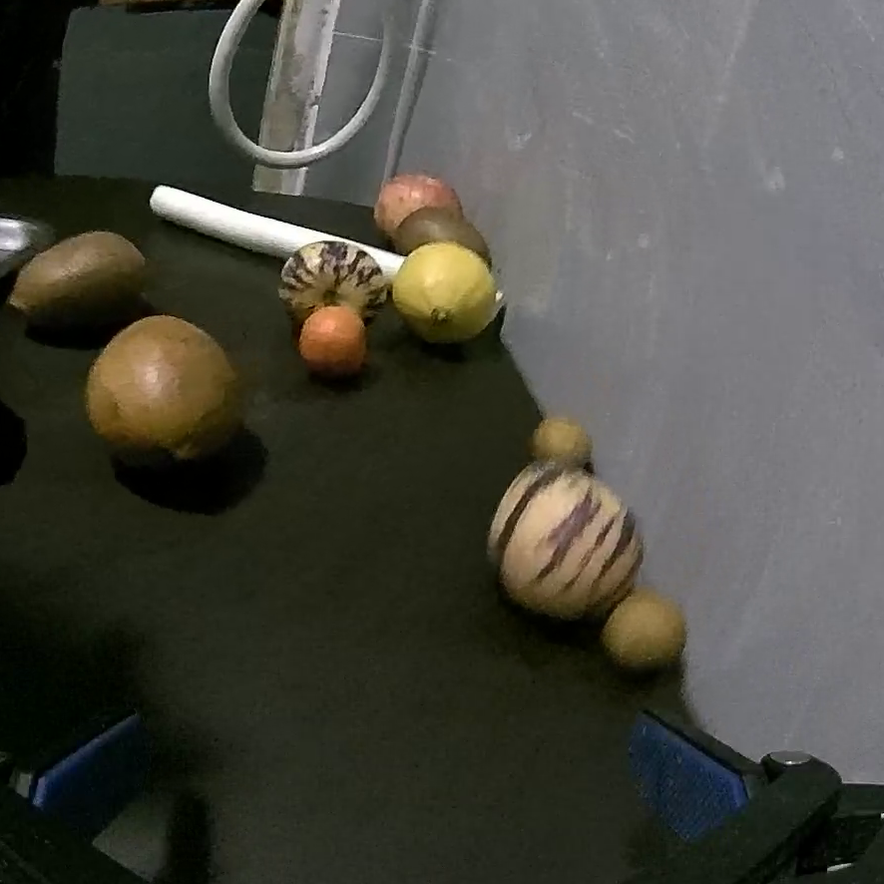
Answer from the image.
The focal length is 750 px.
Prompt: Name the smaller of the two real objects: the striped melon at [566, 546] or the small orange at [332, 339].
Response: small orange

Prompt: Quick one: in the image, is the striped melon right of the small orange at [332, 339] or left of it?
Response: right

Prompt: Which way in the image, up or down, should the robot move the striped melon to put it at the small orange at [332, 339]?
Response: up

Prompt: To reach the striped melon, which way would the kiwi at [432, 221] need to slide across the image, right or left?
Response: right

Prompt: On the screen, to get to the kiwi, which vertical direction does the striped melon need to take?
Response: up

